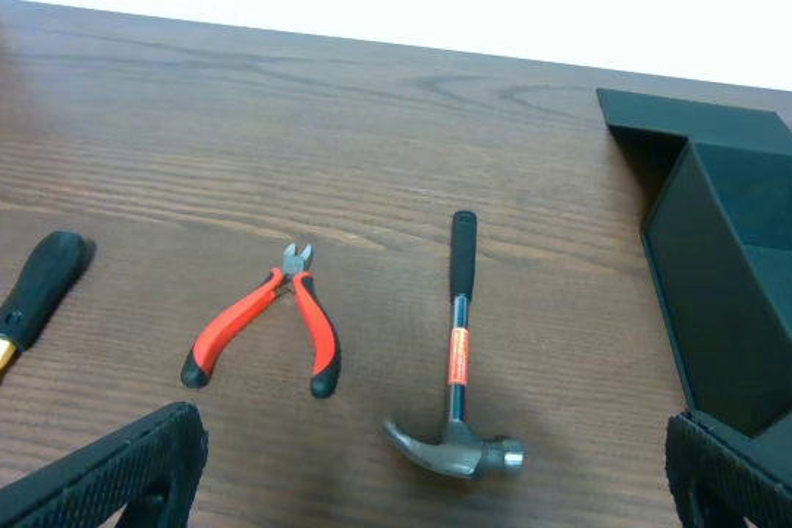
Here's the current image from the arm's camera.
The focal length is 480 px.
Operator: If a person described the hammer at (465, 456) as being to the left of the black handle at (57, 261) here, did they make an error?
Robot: yes
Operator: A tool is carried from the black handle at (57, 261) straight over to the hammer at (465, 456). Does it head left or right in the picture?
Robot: right
